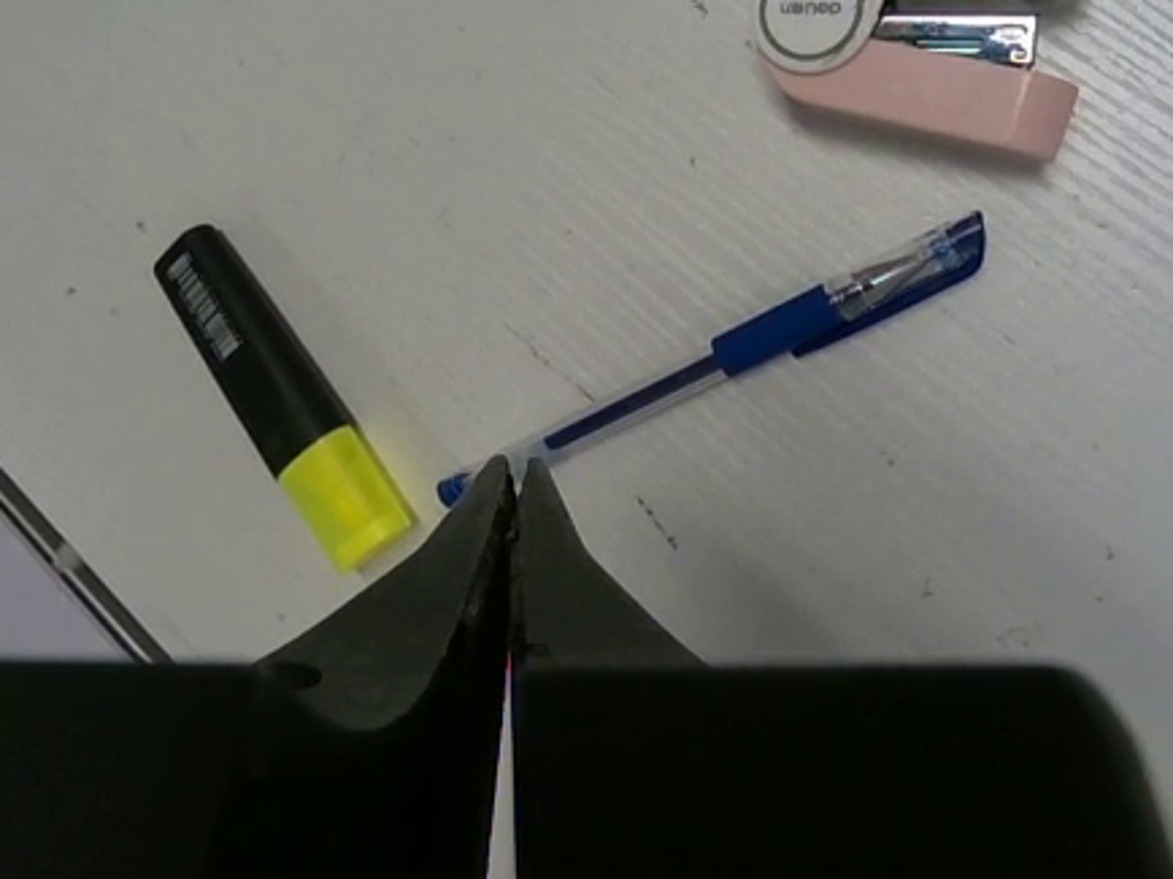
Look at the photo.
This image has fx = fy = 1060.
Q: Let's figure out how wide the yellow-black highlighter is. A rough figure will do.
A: ~1 in.
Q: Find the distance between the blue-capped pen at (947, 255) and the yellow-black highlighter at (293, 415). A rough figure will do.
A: ~7 in.
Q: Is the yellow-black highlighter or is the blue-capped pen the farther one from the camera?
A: The yellow-black highlighter.
